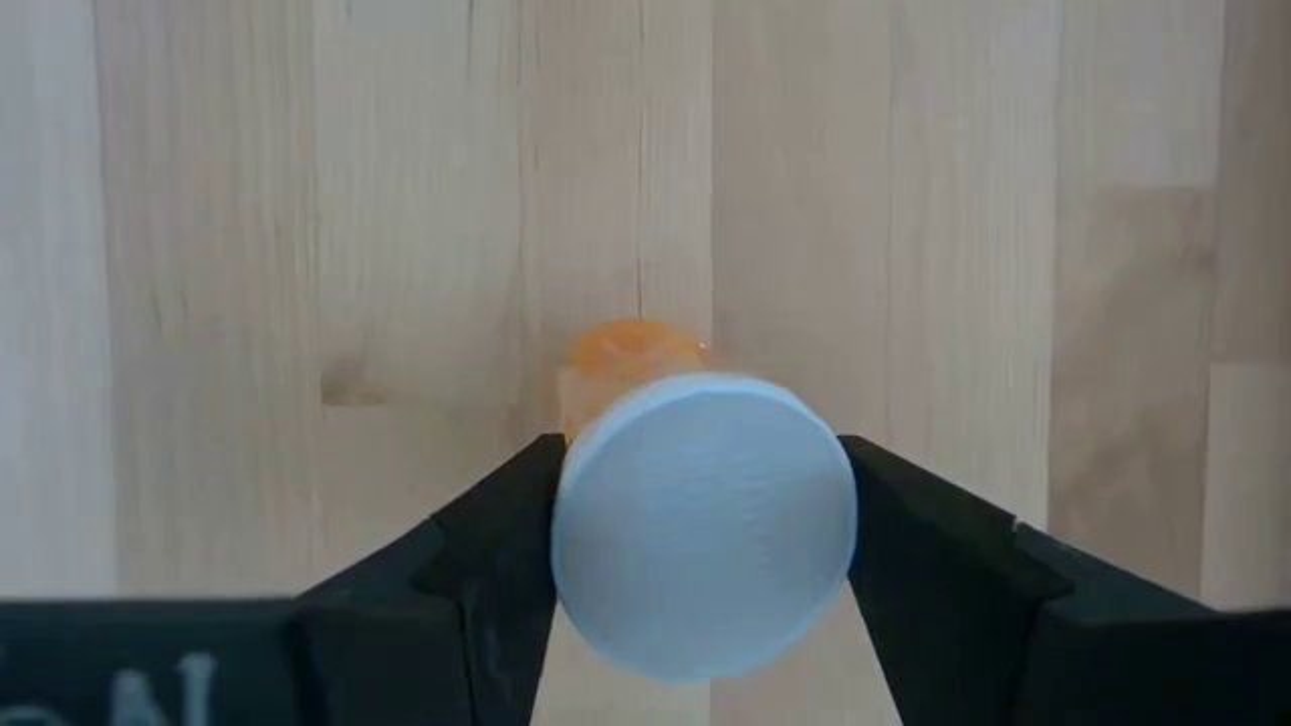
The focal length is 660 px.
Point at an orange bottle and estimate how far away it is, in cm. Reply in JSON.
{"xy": [694, 513], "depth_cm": 8.7}
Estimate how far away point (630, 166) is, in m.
0.162
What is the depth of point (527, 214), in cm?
16.0
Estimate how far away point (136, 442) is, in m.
0.155
